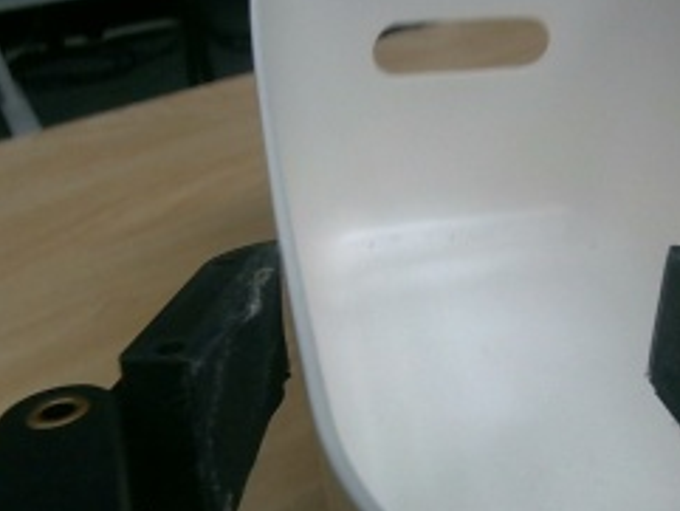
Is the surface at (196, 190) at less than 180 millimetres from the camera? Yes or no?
No.
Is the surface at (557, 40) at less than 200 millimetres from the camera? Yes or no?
No.
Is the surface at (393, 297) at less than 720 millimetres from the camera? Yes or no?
Yes.
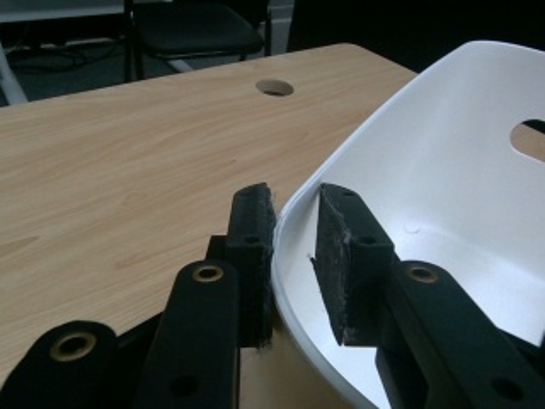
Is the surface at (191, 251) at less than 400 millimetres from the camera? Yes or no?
Yes.
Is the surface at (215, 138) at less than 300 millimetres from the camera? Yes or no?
No.
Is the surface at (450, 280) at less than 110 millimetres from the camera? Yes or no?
Yes.
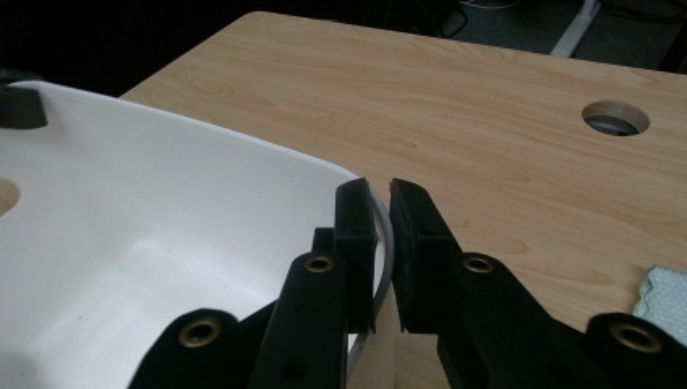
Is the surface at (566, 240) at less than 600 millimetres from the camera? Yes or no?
Yes.
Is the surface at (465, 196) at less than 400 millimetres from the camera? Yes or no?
Yes.
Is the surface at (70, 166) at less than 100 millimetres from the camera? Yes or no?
No.
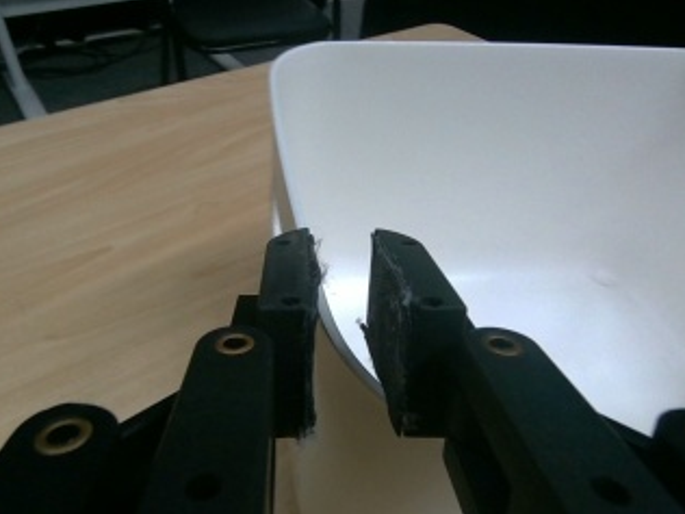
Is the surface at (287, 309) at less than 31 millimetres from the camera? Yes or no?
No.
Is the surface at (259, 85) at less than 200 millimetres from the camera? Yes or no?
No.
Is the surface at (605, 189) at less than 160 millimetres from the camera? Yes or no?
No.
